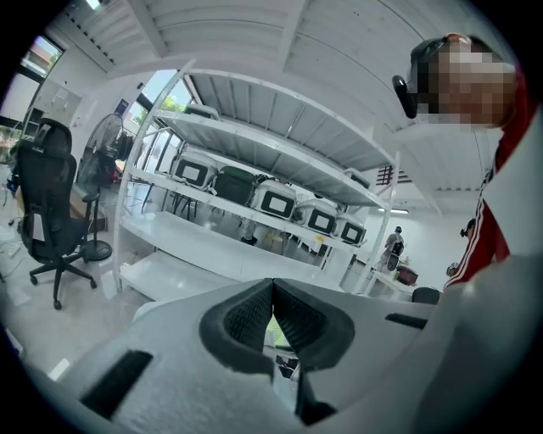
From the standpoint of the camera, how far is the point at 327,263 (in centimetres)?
141.9

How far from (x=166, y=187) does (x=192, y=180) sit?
20.3 cm

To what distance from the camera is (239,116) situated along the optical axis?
1123mm

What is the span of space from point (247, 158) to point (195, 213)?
2239 millimetres

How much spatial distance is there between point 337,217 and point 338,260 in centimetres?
68.5

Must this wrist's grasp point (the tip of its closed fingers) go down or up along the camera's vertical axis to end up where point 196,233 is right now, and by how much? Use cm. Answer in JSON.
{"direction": "down", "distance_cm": 11.1}

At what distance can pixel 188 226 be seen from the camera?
110.7cm

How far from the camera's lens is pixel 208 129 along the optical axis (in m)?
0.72

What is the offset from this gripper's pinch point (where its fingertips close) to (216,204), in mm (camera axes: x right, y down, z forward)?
(-303, -112, 568)

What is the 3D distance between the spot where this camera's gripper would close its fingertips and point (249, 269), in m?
0.80

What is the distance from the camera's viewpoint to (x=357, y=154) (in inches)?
40.47

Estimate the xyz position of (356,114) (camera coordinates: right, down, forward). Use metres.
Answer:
(1.186, -1.376, 1.276)

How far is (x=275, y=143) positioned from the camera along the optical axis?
68.2 centimetres

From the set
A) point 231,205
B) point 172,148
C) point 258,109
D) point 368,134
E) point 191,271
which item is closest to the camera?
point 231,205

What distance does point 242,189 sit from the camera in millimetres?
895

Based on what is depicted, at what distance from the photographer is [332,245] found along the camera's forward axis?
792 mm

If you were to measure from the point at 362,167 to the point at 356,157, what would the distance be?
0.20 meters

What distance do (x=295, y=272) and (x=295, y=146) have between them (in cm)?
129.6

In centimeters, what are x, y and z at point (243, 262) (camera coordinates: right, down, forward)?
(-19.3, 35.1, 90.8)

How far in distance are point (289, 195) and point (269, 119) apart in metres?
0.78

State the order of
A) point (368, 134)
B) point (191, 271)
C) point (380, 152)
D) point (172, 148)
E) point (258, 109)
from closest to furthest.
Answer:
point (380, 152)
point (258, 109)
point (191, 271)
point (368, 134)
point (172, 148)

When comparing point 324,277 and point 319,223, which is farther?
point 324,277

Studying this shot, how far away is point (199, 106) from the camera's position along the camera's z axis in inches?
29.70

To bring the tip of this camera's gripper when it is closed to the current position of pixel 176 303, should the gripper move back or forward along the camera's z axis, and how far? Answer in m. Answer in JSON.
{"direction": "back", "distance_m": 0.052}

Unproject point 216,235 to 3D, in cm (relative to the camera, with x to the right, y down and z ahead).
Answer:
(-53.2, 20.1, 121.9)

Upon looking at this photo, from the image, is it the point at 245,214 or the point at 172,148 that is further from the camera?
the point at 172,148
